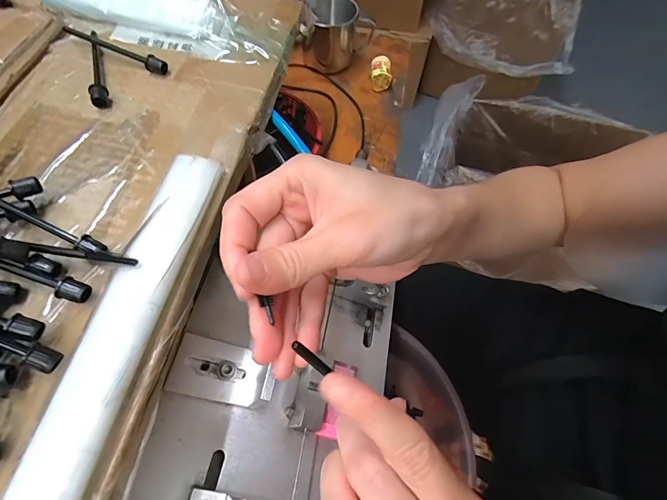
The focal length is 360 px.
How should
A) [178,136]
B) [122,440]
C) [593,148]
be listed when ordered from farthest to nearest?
[593,148] > [178,136] > [122,440]

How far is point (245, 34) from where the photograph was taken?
0.904 ft

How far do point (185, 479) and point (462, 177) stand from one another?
0.744 metres

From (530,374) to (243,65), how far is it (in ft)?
1.310

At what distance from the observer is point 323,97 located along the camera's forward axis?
0.469 metres

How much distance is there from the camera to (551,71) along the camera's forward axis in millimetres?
1242

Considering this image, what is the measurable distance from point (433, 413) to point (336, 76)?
0.484 metres

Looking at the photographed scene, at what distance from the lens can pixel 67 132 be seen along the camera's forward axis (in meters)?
0.222

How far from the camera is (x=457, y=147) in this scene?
1065 mm

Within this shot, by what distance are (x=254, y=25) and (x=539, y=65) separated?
131.5 centimetres

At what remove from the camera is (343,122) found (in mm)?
445

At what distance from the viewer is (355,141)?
1.420 ft

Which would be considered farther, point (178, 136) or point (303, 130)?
point (303, 130)

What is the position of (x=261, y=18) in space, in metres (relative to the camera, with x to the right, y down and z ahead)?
(-0.059, -0.188, 0.291)

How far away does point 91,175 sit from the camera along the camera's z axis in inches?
8.23

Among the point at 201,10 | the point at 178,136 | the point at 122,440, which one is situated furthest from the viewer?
the point at 201,10

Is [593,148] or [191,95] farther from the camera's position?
[593,148]

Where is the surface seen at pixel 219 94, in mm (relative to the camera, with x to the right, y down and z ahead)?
(-79, -108, 248)

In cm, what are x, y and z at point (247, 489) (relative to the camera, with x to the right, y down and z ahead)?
(-5.4, 15.0, 22.3)

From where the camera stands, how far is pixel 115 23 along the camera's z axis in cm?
27.0

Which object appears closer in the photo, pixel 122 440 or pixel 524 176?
pixel 122 440

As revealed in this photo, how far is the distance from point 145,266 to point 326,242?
0.091m

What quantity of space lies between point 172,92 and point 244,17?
0.095 m
